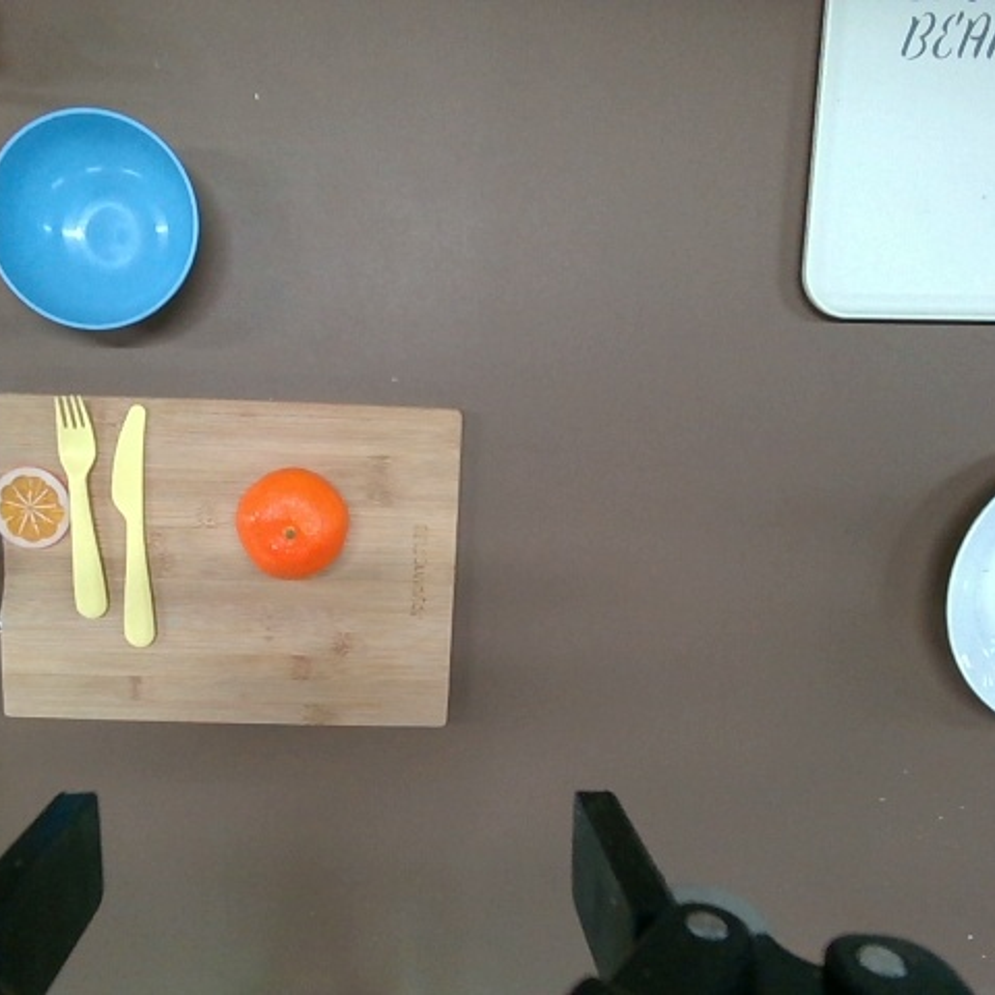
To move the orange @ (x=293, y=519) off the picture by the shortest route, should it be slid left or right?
left
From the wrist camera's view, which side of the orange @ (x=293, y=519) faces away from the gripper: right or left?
left
